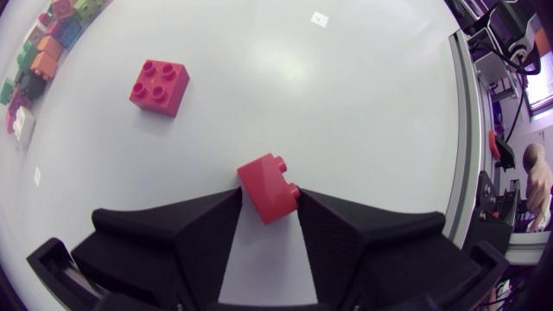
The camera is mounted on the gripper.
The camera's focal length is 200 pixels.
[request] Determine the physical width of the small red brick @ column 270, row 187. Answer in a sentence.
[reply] A grasp on the small red brick @ column 270, row 187 requires a jaw opening of about 2.0 cm.
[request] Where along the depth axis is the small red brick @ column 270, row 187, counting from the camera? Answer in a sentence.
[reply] Looking through the camera, the small red brick @ column 270, row 187 is about 9.7 cm away.
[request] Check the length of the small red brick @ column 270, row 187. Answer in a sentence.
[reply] Tip to tip, the small red brick @ column 270, row 187 measures about 3.2 cm.
